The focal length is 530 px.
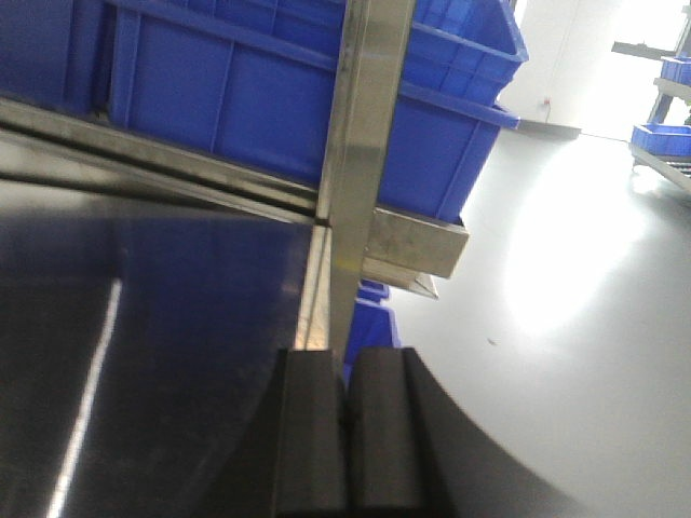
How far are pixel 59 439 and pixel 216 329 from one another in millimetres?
134

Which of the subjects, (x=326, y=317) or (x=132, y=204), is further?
(x=132, y=204)

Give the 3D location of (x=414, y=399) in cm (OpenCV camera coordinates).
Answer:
(1.2, 2.9, 9.7)

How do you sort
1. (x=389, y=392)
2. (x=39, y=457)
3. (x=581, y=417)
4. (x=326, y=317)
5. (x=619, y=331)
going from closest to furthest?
(x=389, y=392) < (x=39, y=457) < (x=326, y=317) < (x=581, y=417) < (x=619, y=331)

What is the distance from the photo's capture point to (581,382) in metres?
1.766

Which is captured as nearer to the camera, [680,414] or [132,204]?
[132,204]

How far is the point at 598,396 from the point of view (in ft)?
5.629

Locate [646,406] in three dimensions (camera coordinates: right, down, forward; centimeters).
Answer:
(96.0, 52.8, 171.7)

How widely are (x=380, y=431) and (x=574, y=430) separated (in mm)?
1701

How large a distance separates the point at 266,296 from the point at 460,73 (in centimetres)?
34.0

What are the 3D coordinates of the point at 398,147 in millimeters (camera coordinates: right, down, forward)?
(65, -114, 644)

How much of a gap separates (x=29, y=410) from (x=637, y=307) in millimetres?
2510

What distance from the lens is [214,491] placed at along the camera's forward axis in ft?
0.244

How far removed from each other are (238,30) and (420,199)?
28.9cm

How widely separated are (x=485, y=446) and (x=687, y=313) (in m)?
2.724

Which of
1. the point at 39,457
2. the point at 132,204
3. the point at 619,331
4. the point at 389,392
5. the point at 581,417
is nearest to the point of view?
the point at 389,392

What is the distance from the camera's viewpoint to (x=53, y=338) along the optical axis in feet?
1.185

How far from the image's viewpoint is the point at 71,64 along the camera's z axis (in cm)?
65.3

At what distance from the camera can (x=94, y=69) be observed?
2.172ft

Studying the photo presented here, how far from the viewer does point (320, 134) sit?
2.087ft

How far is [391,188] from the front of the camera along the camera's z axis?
66.6 cm

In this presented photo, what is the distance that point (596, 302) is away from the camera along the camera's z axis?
7.598ft

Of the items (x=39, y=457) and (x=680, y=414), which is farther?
(x=680, y=414)
